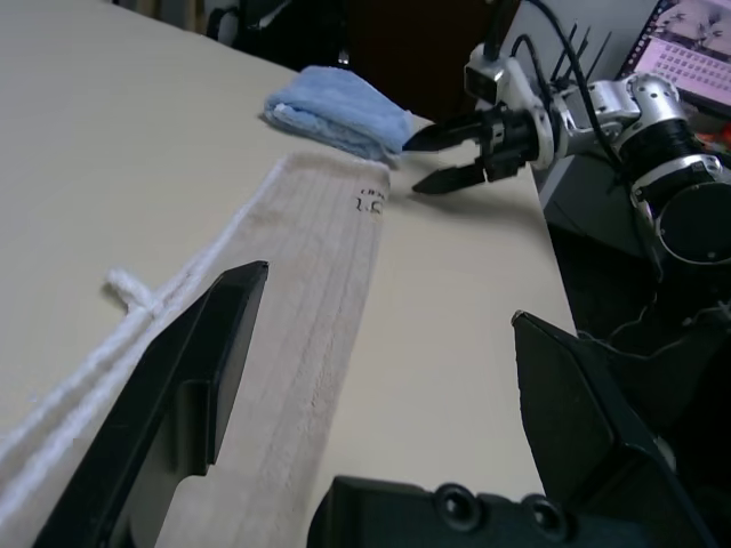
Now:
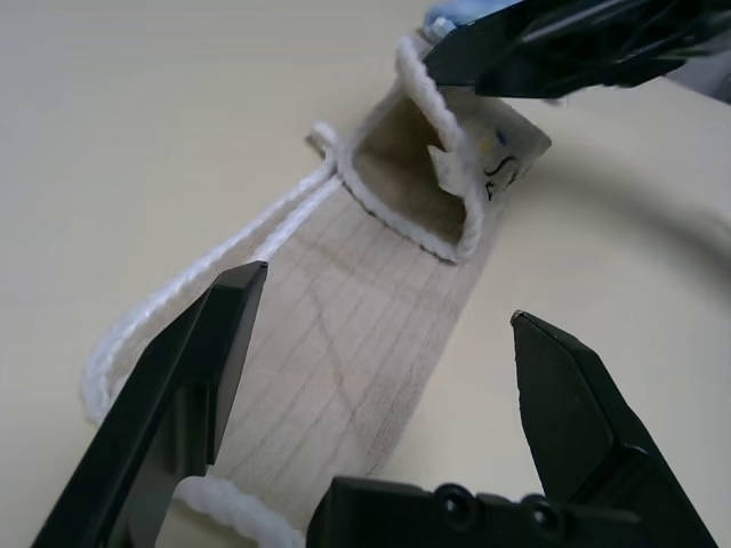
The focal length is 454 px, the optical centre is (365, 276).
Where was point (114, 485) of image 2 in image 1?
on the gripper
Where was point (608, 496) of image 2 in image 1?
on the gripper
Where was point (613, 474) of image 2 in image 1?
on the gripper
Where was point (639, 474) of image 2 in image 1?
on the gripper
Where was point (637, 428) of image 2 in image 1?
on the gripper
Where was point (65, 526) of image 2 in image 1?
on the gripper
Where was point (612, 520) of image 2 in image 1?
on the gripper
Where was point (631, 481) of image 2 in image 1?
on the gripper
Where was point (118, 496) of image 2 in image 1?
on the gripper
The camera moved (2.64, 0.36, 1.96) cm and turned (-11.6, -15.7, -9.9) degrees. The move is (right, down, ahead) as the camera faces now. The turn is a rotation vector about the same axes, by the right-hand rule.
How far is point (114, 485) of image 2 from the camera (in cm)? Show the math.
Same point in image 1: it moves with the camera, so can't triangulate
Depth ≈ 5.8 cm
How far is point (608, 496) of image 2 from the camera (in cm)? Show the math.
Same point in image 1: it moves with the camera, so can't triangulate
Depth ≈ 8.3 cm
